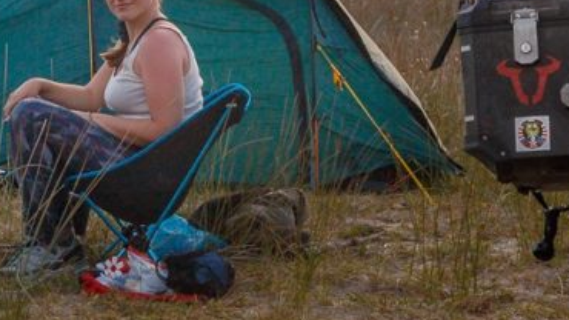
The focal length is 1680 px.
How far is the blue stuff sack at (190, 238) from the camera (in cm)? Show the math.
Opposite edges: (147, 252), (220, 238)
Physical size: about 26.9 cm
Apparent size = sqrt((220 - 147)^2 + (252 - 238)^2) = 74 px
Distance = focal length * physical size / apparent size = 1680 * 26.9 / 74 = 610.7 cm
